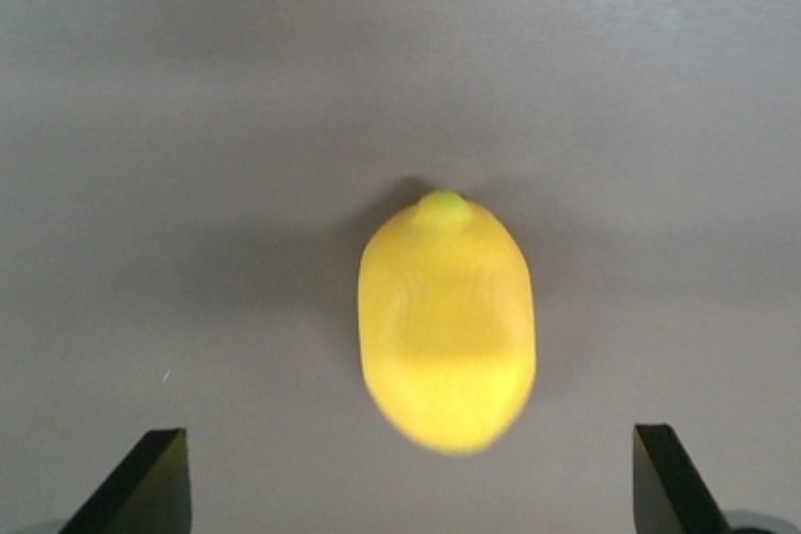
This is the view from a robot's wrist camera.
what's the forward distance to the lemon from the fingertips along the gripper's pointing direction Around 6.9 centimetres.
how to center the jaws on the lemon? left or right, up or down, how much Right 0.7 centimetres and up 1.1 centimetres.
